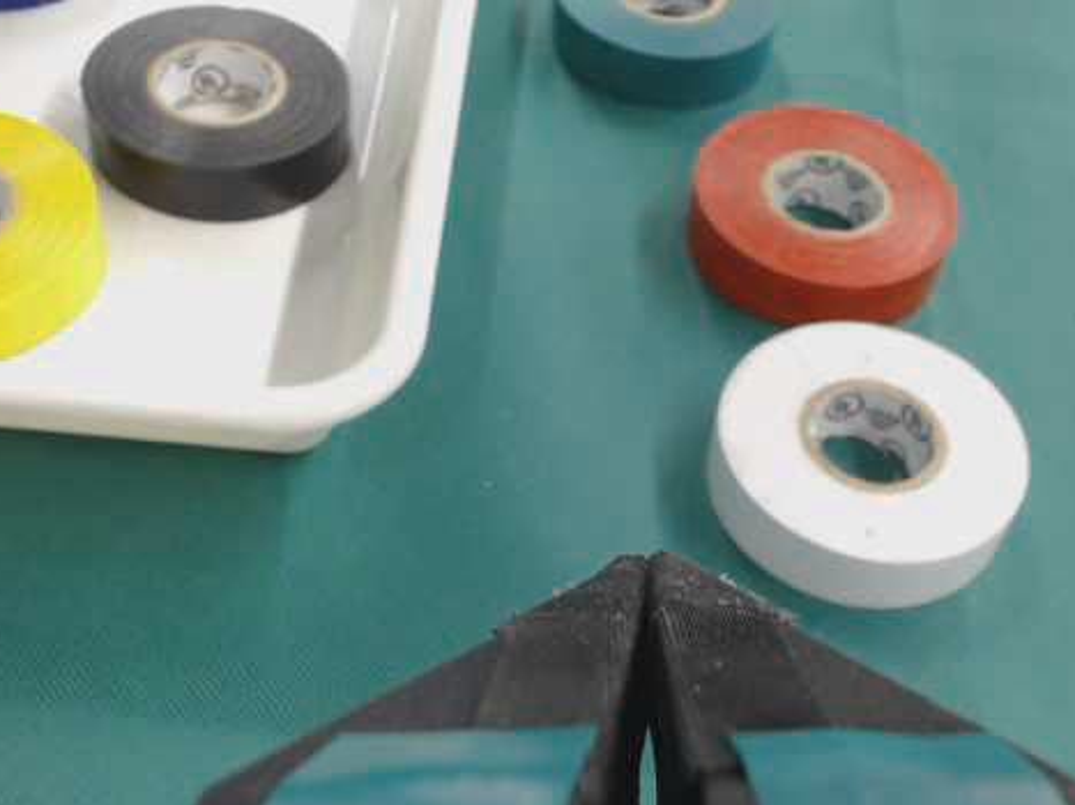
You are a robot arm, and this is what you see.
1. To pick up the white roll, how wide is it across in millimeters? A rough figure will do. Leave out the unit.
58
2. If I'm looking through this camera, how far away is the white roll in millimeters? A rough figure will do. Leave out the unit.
265
